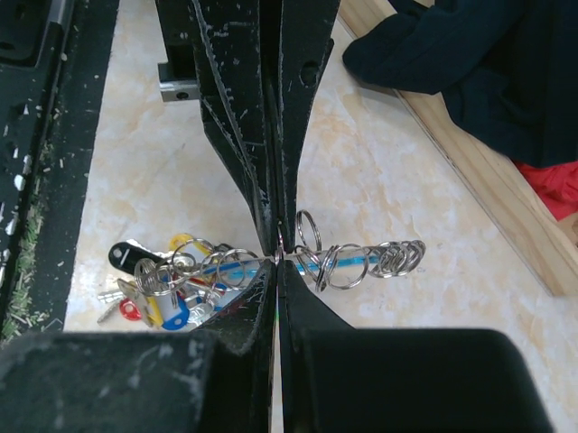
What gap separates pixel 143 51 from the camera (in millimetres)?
322

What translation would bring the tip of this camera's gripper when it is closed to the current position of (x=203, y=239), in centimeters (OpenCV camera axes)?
(-6.7, -0.3, 14.7)

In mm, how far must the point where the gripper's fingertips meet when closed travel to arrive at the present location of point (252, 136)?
55

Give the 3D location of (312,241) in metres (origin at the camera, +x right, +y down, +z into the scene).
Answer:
(0.022, 0.020, 0.327)

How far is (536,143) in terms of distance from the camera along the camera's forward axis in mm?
331

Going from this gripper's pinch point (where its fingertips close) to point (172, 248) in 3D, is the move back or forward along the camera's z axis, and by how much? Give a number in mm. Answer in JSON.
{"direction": "forward", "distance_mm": 137}

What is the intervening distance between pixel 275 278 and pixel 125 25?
0.319 meters

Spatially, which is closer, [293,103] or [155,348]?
[155,348]

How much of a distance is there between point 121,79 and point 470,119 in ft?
1.084

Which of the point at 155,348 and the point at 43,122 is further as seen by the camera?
the point at 43,122

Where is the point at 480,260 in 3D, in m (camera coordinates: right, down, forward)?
(0.211, 0.045, 0.385)

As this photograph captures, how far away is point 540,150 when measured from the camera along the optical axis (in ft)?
1.076

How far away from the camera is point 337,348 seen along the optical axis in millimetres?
33

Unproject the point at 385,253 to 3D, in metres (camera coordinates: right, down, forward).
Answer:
(0.046, 0.016, 0.168)

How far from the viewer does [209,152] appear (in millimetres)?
317

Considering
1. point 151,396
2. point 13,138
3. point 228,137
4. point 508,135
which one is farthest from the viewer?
point 508,135

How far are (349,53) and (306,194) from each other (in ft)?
0.539

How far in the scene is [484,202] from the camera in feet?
1.309

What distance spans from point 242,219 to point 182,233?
0.052m

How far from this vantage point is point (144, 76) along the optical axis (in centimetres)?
31.6

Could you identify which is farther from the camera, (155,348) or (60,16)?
(60,16)

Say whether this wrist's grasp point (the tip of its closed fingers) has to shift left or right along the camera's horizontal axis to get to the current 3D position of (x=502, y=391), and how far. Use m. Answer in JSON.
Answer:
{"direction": "right", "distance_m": 0.023}

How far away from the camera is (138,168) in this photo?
29.5 cm

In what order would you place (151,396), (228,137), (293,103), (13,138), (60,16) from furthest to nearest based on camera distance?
1. (60,16)
2. (13,138)
3. (228,137)
4. (293,103)
5. (151,396)

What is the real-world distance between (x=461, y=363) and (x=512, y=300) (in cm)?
42.9

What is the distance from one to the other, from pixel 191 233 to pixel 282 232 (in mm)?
158

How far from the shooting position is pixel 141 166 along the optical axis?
29.6cm
